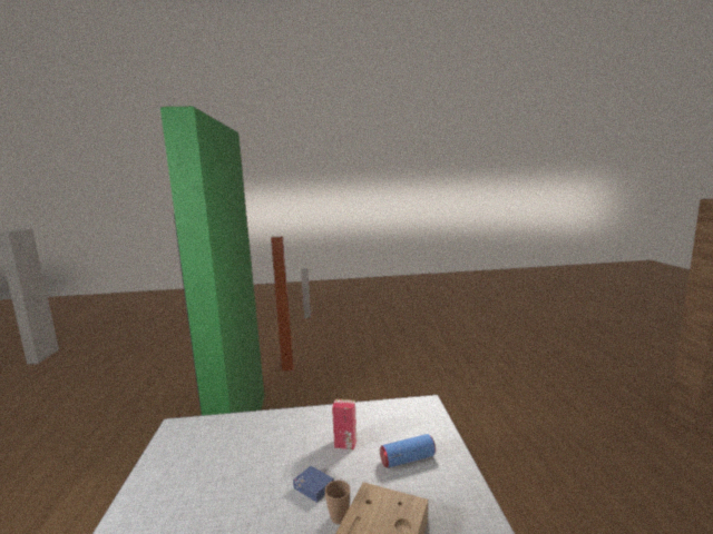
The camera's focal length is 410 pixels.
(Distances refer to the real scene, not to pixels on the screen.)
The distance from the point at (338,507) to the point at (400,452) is 22 cm.
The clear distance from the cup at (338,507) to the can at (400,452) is 14 cm.
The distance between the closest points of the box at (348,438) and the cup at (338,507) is 19 cm.
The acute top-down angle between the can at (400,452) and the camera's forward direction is 72 deg.
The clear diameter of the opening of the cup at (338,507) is 5 cm.
